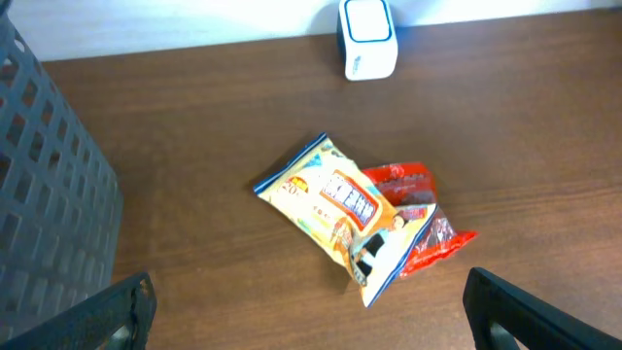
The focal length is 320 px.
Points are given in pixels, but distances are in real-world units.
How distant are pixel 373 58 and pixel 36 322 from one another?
0.53 m

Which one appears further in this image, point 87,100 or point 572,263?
point 87,100

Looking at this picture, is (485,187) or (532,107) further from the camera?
(532,107)

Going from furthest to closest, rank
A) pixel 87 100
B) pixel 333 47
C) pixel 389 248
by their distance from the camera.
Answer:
1. pixel 333 47
2. pixel 87 100
3. pixel 389 248

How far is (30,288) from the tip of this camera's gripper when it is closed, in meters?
0.25

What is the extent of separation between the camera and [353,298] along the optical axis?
38.4 cm

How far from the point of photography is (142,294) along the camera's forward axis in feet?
0.29

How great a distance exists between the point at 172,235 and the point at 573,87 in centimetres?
73.3

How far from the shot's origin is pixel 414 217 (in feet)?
1.15

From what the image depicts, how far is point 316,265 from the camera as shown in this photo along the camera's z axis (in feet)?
1.32

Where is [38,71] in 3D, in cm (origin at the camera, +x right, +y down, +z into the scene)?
(-22.9, -8.8, 26.2)

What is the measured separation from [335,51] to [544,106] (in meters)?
0.39

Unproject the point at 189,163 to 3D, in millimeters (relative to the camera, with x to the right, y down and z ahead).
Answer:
(-183, -18, 469)

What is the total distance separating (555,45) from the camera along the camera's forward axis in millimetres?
641

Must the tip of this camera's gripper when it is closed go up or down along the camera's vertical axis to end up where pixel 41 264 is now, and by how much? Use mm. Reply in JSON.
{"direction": "down", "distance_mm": 36}

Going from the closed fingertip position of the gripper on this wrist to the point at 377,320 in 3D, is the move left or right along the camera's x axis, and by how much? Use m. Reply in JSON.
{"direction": "right", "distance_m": 0.079}

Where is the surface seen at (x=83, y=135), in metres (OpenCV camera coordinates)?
(-0.238, -0.042, 0.326)

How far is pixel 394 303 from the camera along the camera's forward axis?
1.256 ft

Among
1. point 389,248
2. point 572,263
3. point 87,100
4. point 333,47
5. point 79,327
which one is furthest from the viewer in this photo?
point 333,47

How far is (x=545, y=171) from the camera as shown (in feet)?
1.59

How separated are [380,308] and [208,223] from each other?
9.71 inches

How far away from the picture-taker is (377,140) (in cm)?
50.3

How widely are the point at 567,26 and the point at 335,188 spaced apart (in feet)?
2.22

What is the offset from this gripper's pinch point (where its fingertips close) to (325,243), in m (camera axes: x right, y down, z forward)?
(0.018, 0.050, 0.298)

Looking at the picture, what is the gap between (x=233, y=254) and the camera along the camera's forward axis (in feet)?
1.33

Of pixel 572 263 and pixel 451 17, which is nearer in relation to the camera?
pixel 572 263

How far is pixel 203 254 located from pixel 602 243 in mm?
539
